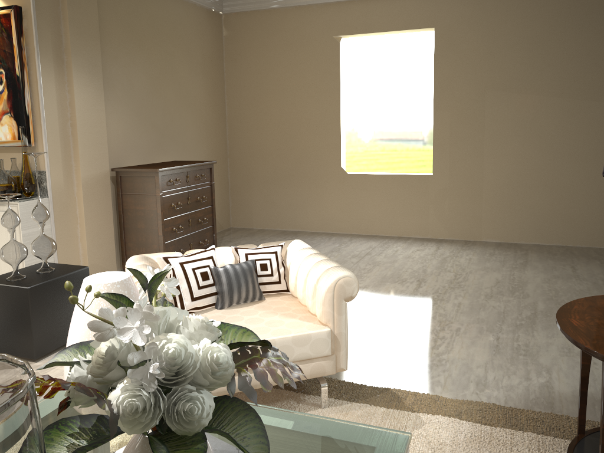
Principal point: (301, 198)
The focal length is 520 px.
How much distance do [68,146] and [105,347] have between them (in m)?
2.92

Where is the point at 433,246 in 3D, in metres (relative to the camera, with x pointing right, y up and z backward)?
(1.17, -0.43, -4.67)

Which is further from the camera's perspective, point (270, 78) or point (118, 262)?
point (270, 78)

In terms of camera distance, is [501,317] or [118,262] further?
[118,262]

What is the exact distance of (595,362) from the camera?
2.38 metres

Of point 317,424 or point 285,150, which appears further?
point 317,424

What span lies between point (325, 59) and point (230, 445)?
14.3 ft

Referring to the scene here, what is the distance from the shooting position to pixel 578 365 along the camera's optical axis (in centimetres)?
235

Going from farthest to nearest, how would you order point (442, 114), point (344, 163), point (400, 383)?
point (344, 163) → point (442, 114) → point (400, 383)

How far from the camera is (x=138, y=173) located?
3839 millimetres

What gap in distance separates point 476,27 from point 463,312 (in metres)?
2.74

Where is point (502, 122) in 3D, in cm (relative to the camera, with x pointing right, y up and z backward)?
(178, 67, -462)

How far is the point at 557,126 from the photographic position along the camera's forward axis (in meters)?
4.48

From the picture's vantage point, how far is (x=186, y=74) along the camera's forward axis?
15.9ft

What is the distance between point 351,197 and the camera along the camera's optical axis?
17.1 ft

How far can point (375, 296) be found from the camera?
3339 mm

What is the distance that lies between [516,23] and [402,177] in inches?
64.9

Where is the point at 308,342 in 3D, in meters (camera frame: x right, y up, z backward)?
(0.02, -0.53, -1.92)

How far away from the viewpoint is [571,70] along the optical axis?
14.4 feet

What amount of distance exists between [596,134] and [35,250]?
4.27m

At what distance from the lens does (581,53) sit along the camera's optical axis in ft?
14.2

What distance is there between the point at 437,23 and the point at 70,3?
3.03 meters

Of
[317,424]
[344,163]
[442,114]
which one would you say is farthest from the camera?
[317,424]
